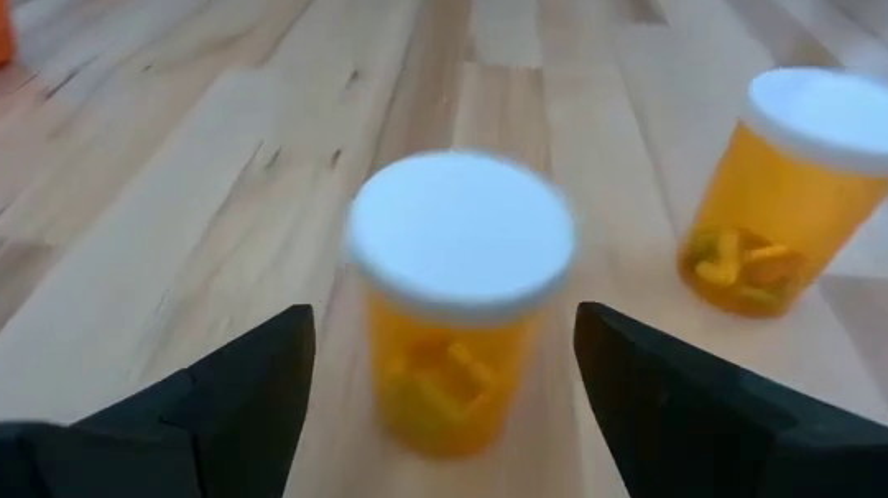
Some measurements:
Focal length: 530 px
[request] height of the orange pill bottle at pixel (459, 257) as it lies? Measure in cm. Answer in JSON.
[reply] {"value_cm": 6.7}
